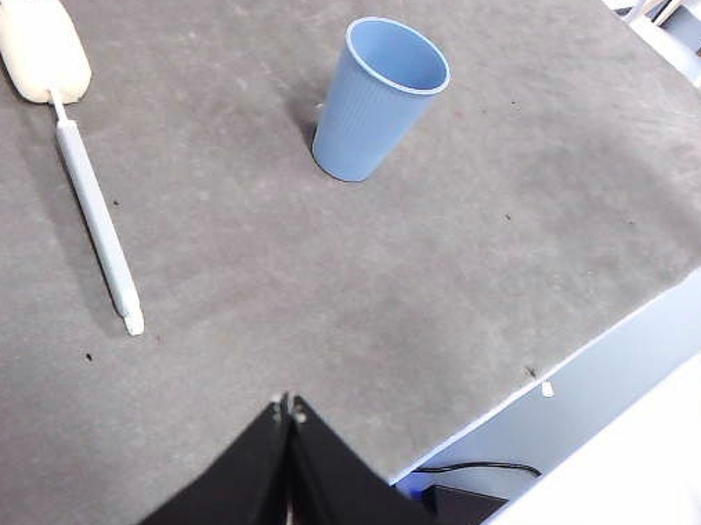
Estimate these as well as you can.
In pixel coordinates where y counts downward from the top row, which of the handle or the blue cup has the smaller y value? the blue cup
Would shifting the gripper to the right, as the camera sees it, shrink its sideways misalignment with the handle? no
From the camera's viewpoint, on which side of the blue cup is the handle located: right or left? left
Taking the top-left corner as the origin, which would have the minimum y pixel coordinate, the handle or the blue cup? the blue cup
